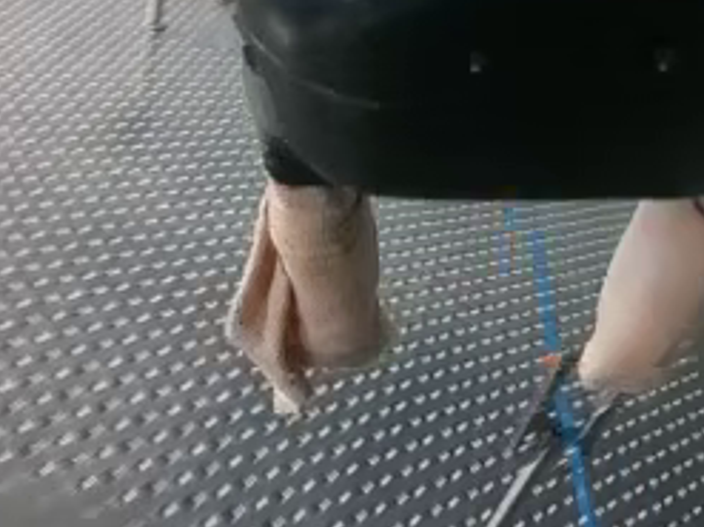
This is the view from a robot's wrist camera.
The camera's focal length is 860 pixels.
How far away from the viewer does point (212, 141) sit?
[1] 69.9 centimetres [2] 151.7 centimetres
[1] 69.9 centimetres
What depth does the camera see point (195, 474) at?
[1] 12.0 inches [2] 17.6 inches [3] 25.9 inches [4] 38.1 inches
[2] 17.6 inches
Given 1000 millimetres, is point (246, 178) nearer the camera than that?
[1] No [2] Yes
[2] Yes
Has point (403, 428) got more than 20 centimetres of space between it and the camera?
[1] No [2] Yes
[2] Yes
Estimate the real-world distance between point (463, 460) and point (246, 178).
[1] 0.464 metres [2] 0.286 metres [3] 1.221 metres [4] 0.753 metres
[2] 0.286 metres
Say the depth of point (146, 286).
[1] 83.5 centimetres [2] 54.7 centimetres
[2] 54.7 centimetres
